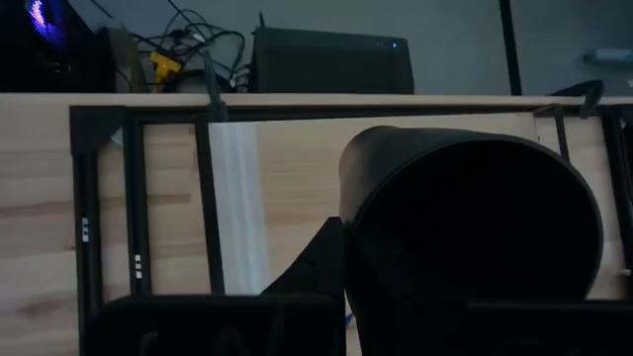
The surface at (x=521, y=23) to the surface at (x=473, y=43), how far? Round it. 0.4 metres
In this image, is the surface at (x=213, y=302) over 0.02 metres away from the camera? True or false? True
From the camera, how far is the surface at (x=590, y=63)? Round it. 1.9 metres
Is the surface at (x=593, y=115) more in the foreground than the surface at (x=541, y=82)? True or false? True
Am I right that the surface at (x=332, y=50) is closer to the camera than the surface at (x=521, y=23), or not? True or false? True
